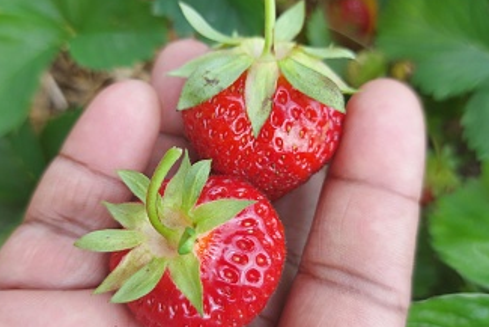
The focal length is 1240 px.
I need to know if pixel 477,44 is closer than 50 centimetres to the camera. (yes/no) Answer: yes
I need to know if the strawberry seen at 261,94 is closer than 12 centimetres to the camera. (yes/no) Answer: no
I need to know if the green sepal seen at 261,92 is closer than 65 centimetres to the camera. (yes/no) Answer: yes
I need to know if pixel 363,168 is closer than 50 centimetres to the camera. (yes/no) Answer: yes
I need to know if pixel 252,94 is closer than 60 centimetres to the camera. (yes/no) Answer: yes
